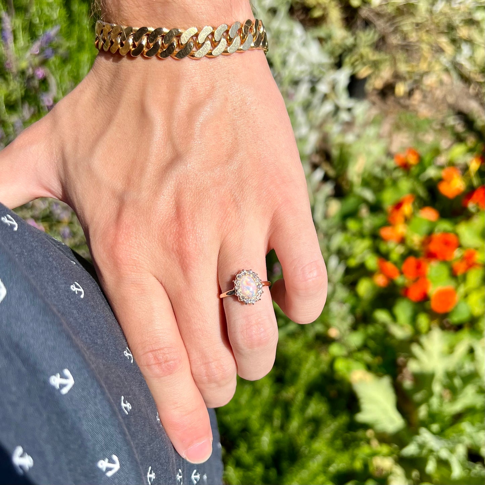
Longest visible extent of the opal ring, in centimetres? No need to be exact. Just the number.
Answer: 2
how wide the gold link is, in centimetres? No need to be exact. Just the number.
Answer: 1
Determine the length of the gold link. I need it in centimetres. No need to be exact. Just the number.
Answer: 7
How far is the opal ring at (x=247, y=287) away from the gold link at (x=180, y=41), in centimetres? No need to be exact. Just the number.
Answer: 10
